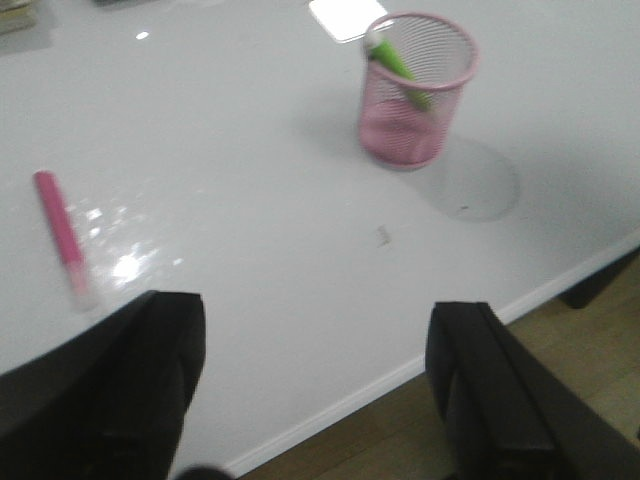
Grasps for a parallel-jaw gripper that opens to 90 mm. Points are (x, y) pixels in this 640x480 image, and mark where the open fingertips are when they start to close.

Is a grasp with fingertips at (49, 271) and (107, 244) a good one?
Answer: No

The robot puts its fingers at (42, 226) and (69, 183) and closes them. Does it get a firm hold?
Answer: No

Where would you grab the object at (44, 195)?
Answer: [[38, 228], [84, 211]]

